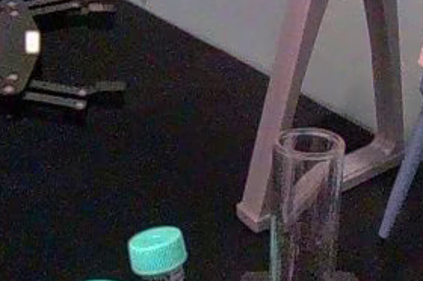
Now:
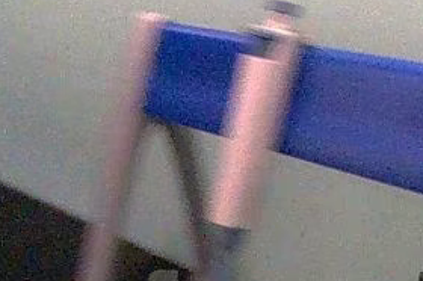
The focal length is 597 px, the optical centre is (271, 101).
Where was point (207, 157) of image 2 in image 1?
[401, 6]
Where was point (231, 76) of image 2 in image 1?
out of view
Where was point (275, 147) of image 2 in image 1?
out of view
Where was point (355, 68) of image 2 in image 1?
out of view
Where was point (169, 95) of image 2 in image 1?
out of view
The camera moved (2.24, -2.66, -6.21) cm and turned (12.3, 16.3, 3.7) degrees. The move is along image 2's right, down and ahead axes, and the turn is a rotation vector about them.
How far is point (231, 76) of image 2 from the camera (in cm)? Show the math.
In image 1: out of view, so can't triangulate
Estimated depth ~ 38.9 cm
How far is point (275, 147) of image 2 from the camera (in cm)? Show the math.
In image 1: out of view, so can't triangulate
Estimated depth ~ 36.4 cm
